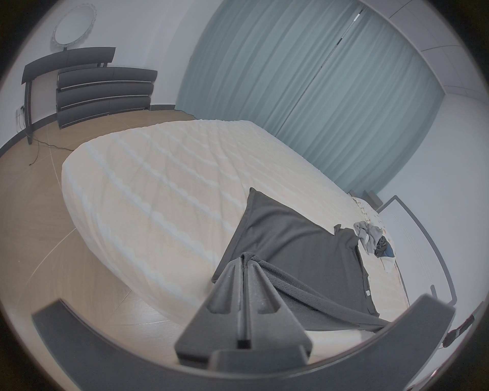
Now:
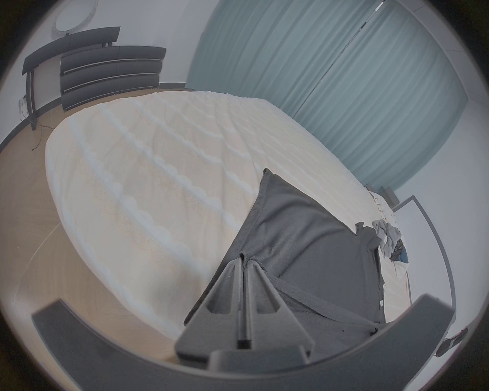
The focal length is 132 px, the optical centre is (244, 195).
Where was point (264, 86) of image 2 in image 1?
[249, 108]
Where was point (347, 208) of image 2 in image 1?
[325, 214]
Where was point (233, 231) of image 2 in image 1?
[230, 233]
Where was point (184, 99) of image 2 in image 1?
[182, 130]
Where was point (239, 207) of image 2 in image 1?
[233, 217]
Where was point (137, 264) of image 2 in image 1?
[168, 257]
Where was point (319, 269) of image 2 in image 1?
[297, 260]
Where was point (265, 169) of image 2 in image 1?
[251, 188]
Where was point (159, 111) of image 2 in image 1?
[164, 143]
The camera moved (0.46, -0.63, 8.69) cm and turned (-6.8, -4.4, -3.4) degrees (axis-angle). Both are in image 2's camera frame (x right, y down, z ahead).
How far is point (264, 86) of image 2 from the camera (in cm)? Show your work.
In image 1: (249, 108)
Lens distortion: too large to triangulate
Depth ≈ 122.7 cm
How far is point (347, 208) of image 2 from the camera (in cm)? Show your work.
In image 1: (325, 214)
Lens distortion: too large to triangulate
Depth ≈ 44.4 cm
